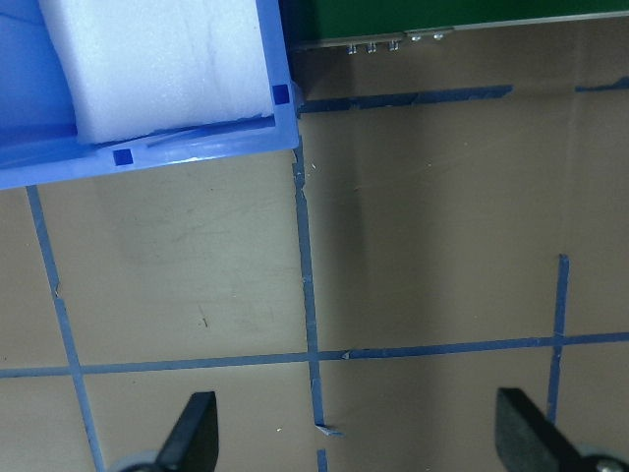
How far ahead along the tool axis is the blue bin at (40,149) from the TCP, in inches? Round it. -> 7
In which lateral direction, left or right, does the blue bin at (40,149) sit relative to the gripper? -> left
